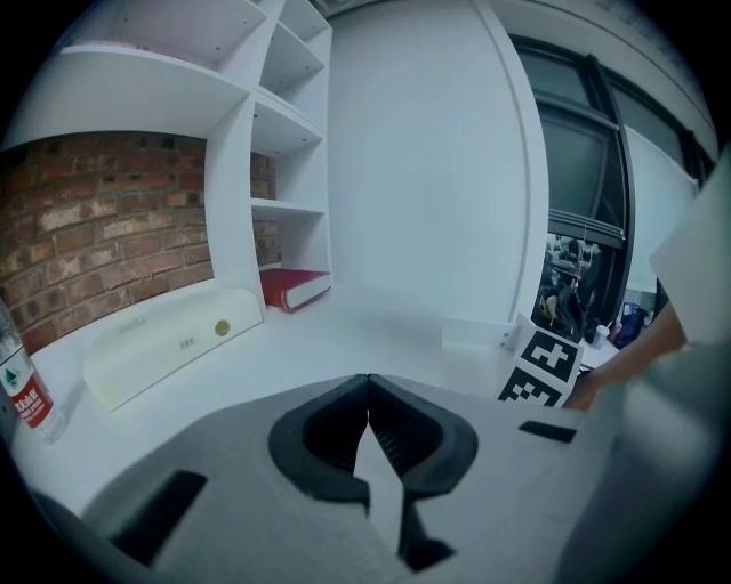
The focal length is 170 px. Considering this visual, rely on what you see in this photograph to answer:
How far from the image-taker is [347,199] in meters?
0.792

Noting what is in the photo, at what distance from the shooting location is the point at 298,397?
7.3cm

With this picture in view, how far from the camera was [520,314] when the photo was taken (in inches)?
15.50

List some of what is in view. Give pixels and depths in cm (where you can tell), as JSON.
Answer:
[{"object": "red book", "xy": [290, 285], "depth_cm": 38.3}, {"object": "cream case", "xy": [171, 341]}]

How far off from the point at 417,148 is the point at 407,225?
34.9 cm

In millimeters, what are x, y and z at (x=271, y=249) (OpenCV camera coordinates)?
(-414, -183, 692)

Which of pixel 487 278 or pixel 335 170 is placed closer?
pixel 487 278

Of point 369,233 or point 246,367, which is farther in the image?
point 369,233

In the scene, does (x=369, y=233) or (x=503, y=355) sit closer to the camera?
(x=503, y=355)

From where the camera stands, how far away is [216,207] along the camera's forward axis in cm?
32.2

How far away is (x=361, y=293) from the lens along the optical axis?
19.86 inches

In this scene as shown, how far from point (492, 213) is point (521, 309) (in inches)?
18.19

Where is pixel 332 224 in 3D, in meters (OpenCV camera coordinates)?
(-0.172, -0.352, 0.865)

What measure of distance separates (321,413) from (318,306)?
0.370 meters

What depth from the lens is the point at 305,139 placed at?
0.427 meters

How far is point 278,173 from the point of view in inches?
21.21

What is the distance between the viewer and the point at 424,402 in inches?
2.74

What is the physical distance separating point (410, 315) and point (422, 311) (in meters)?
0.036
